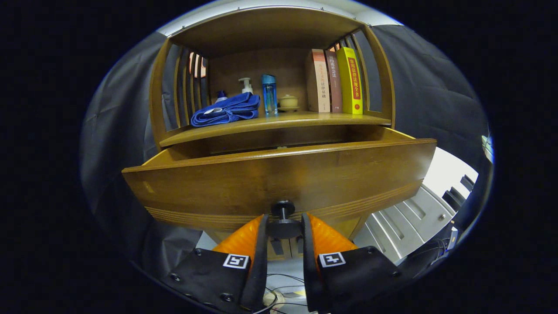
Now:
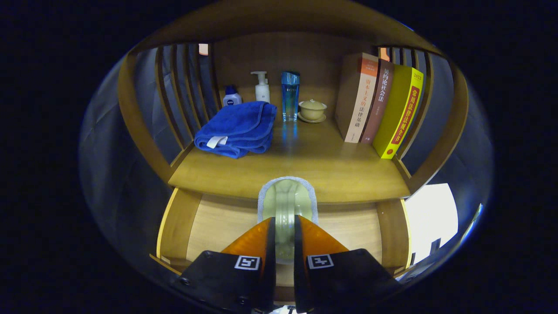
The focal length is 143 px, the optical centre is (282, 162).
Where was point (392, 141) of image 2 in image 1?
[354, 97]
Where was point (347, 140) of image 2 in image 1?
[320, 111]
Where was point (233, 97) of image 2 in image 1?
[223, 99]
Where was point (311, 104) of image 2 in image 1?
[287, 96]
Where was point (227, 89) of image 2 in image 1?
[219, 94]
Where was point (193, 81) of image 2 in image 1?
[196, 81]
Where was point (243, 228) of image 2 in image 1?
hidden
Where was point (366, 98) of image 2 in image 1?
[323, 76]
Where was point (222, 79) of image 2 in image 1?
[215, 88]
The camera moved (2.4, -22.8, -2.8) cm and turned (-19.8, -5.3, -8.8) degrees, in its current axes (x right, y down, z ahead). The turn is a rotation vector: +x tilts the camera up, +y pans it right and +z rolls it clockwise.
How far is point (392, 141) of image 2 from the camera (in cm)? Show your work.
Match in image 1: (354, 97)
Lens distortion: too large to triangulate
Depth: about 25.6 cm
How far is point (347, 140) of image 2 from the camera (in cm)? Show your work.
Match in image 1: (320, 111)
Lens distortion: too large to triangulate
Depth: about 35.0 cm
